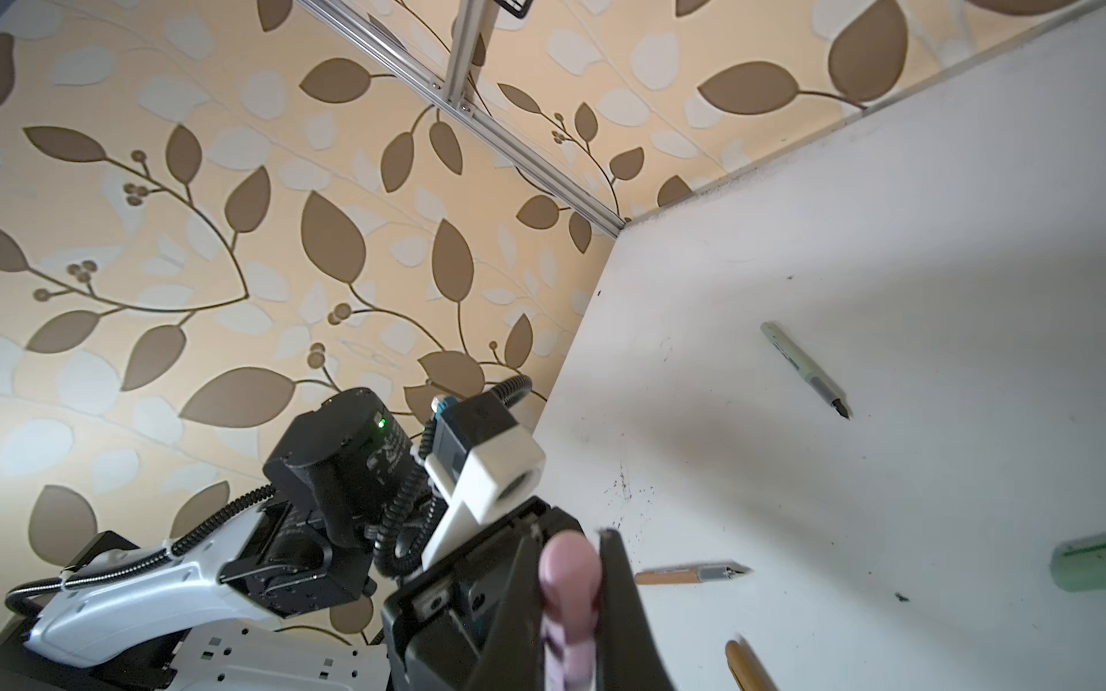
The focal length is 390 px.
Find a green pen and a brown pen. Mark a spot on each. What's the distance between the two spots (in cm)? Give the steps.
Green pen: pixel (802, 367), depth ≈ 33.2 cm
Brown pen: pixel (689, 573), depth ≈ 34.0 cm
Offset across the image ≈ 19.4 cm
Depth offset = 34.0 - 33.2 = 0.8 cm
Total distance = √(offset across the image² + depth offset²) = √(19.4² + 0.8²) = 19.4 cm
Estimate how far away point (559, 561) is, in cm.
7.9
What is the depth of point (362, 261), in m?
0.72
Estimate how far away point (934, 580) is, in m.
0.21
